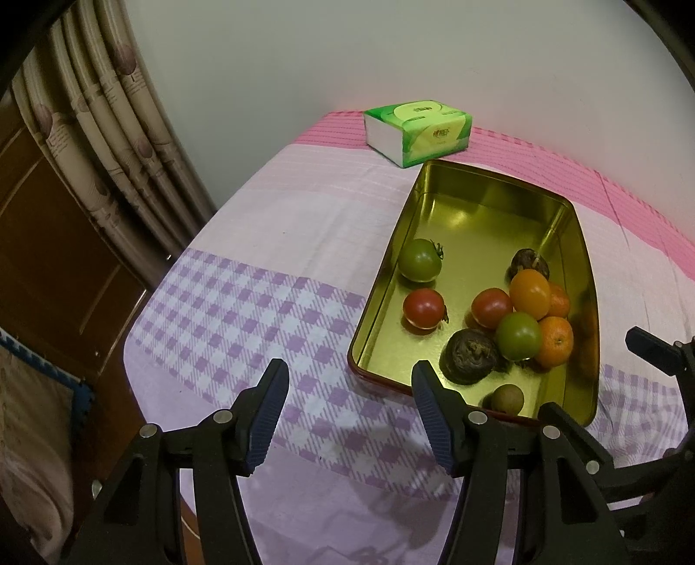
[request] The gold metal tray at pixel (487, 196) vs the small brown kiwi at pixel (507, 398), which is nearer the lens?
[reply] the small brown kiwi
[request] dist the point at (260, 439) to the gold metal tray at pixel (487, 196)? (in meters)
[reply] I get 0.305 meters.
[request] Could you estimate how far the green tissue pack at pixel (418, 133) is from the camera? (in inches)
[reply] Somewhere near 11.2 inches.
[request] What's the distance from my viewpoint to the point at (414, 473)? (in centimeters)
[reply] 14.7 centimeters.
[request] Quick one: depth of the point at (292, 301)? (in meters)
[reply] I'd say 0.232 meters.
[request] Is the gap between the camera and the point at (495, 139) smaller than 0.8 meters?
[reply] yes
